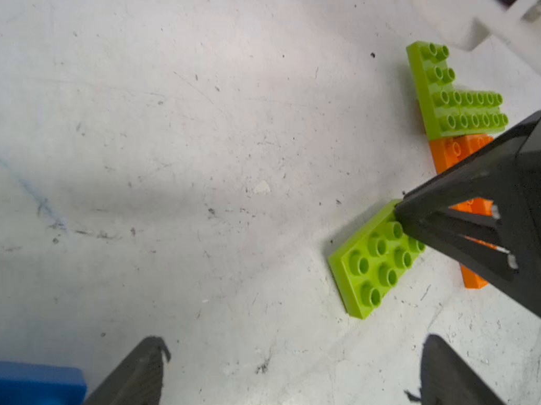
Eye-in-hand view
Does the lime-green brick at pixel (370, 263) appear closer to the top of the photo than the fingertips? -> yes
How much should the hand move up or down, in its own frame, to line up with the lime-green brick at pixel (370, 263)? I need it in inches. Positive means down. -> +1.5
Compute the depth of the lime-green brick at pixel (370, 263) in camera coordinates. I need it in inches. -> 6.9
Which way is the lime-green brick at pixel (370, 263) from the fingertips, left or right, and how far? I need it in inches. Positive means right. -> +1.9
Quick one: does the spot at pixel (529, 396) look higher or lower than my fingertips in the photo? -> lower
